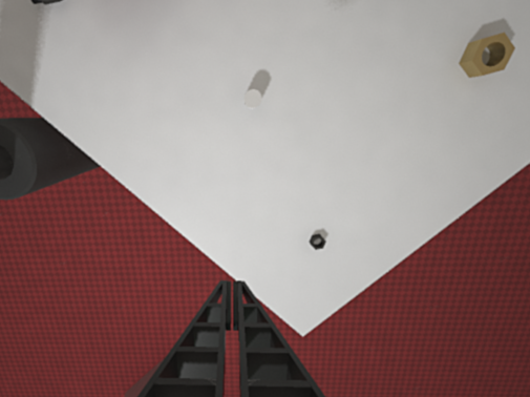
Q: left/right distance from the fingertips to the nut at (495, 59)
A: Right: 24.8 centimeters
Q: how far is the nut at (318, 245) away from the gripper tips
A: 23.1 centimeters
Q: left or right for the surface at (177, 157)
A: Left
